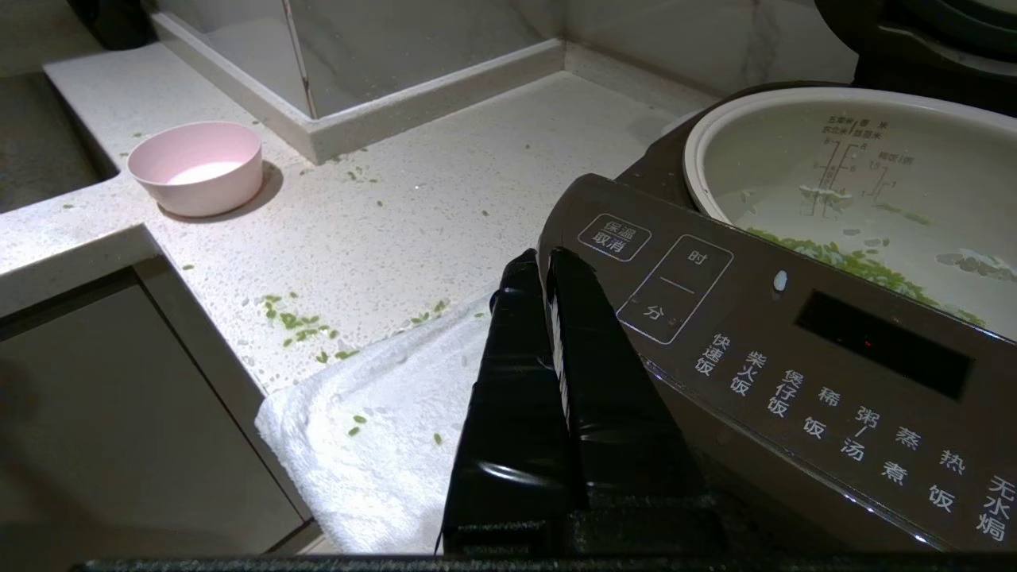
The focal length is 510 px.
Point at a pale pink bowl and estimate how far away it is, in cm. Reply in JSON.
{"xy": [195, 164], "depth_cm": 53.4}
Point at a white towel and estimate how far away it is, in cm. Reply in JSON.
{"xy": [369, 477], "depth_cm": 30.6}
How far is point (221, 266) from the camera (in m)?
0.444
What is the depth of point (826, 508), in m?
0.120
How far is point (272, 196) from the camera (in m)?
0.515
